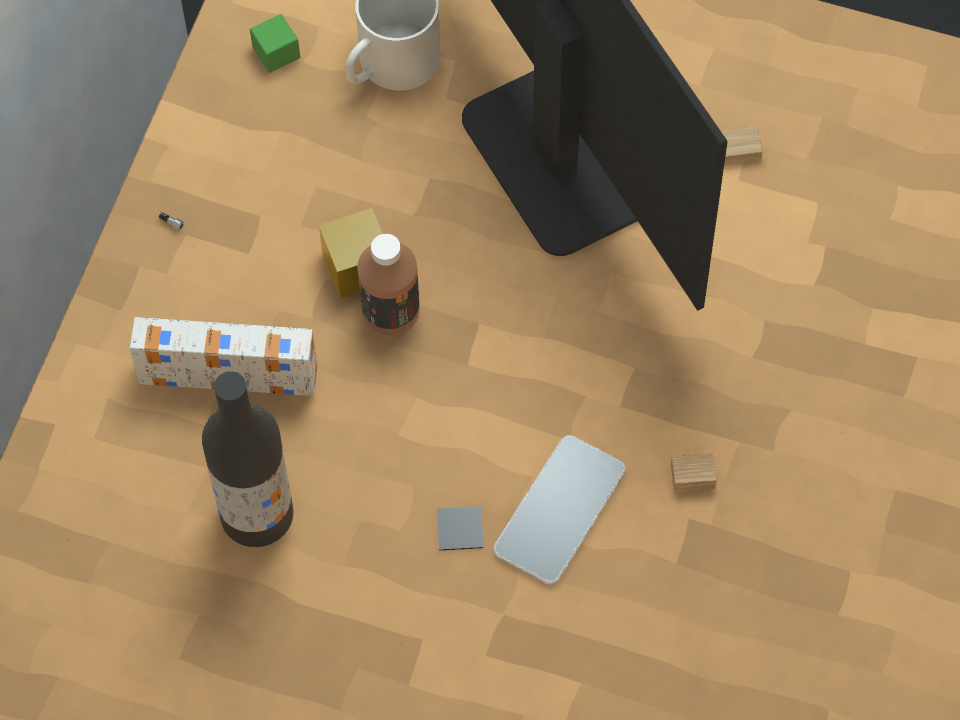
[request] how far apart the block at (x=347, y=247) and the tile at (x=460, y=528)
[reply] 33 cm
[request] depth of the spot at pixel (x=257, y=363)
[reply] 278 cm
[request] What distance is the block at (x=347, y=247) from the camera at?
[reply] 286 cm
